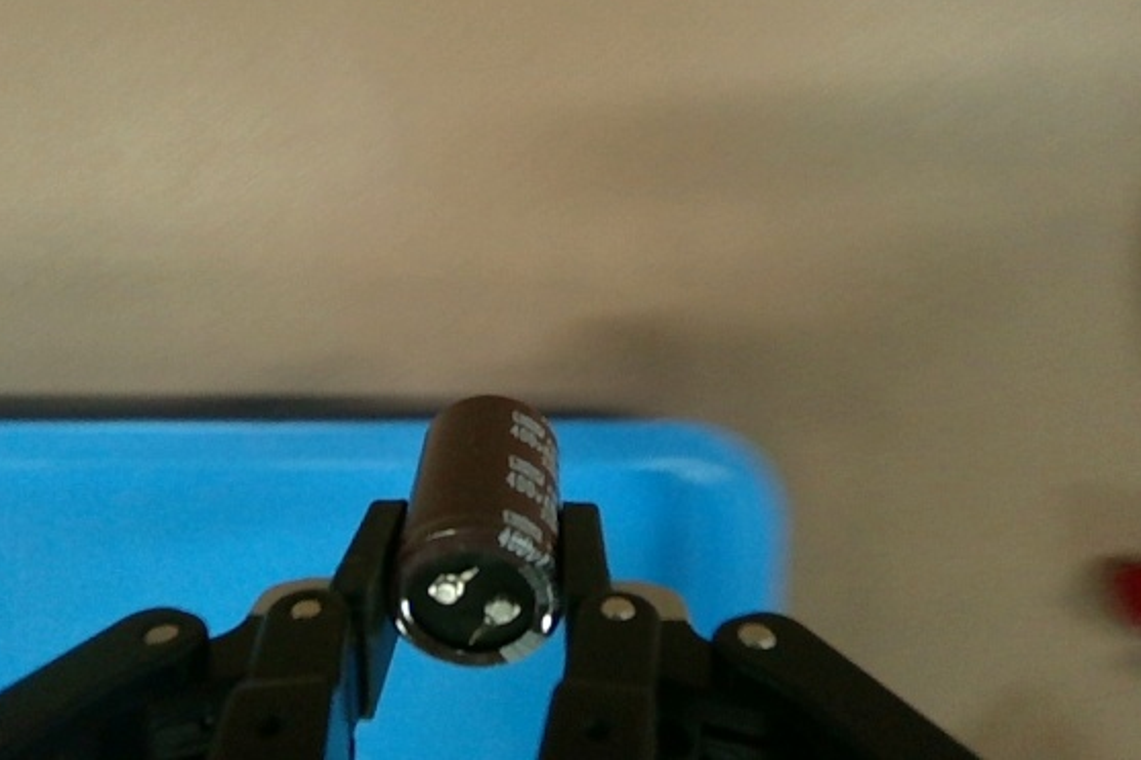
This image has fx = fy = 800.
Say how far the capacitor seen at (478, 525) is from the blue tray seen at (117, 556).
20.5 cm
How wide is the capacitor seen at (478, 525) from the gripper's point of view?
2.6 cm
What would a ruler say the capacitor seen at (478, 525) is, lengthwise?
5.0 cm
